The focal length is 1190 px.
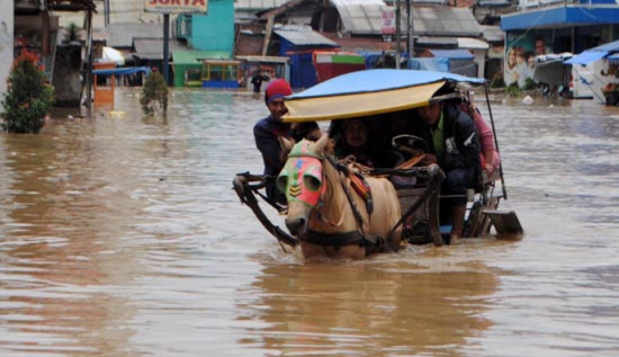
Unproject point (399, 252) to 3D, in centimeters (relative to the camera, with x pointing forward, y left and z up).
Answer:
(876, -66, -54)

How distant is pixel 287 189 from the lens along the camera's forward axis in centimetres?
719

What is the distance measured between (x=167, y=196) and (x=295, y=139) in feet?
13.2

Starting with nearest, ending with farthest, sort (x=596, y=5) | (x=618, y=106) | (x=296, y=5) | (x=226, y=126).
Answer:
(x=226, y=126) → (x=618, y=106) → (x=596, y=5) → (x=296, y=5)

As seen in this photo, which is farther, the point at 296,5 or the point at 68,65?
the point at 296,5

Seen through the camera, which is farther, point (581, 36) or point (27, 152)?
point (581, 36)

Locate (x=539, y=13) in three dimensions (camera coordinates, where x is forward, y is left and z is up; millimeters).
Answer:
(55062, -10640, 7626)

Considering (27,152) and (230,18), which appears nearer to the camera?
(27,152)

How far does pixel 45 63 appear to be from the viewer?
27.0 m

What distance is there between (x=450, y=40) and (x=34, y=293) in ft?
218

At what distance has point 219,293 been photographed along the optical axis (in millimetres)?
7207

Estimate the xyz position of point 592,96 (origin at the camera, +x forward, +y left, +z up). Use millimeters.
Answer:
(46844, -11130, 3216)

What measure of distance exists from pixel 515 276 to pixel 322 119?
1.79m

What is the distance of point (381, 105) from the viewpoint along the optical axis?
8789mm

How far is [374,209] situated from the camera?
8344 mm

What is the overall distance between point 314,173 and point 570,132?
62.2 ft

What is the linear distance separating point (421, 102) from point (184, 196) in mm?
4775

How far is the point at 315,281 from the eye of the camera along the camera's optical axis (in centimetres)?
765

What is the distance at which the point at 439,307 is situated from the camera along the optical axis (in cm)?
680

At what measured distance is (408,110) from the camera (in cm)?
955

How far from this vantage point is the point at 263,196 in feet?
29.8

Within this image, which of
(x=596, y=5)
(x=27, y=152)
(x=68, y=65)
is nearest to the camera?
(x=27, y=152)

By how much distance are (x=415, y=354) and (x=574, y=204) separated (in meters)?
7.46
